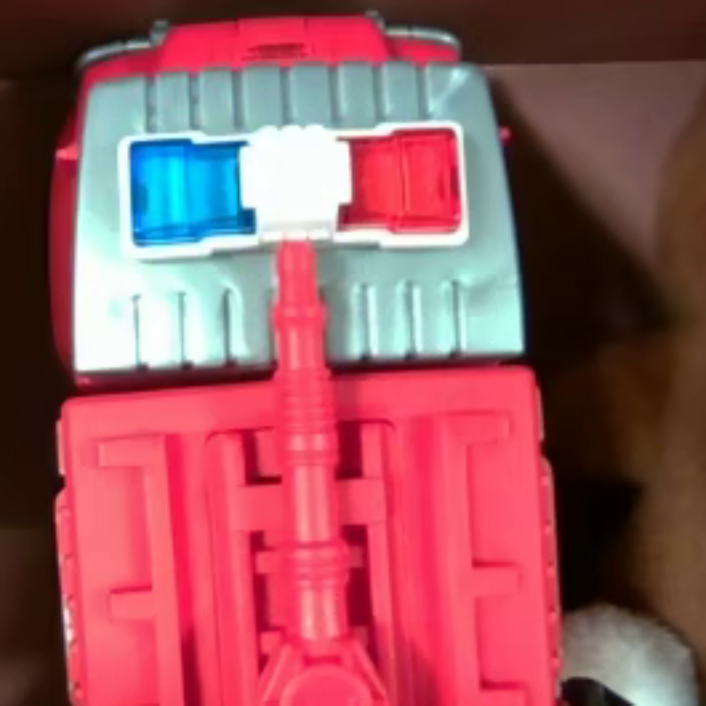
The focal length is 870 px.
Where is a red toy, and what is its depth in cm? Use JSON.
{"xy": [310, 550], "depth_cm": 8.1}
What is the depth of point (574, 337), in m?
0.140
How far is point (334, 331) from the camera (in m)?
0.088
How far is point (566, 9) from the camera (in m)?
0.114
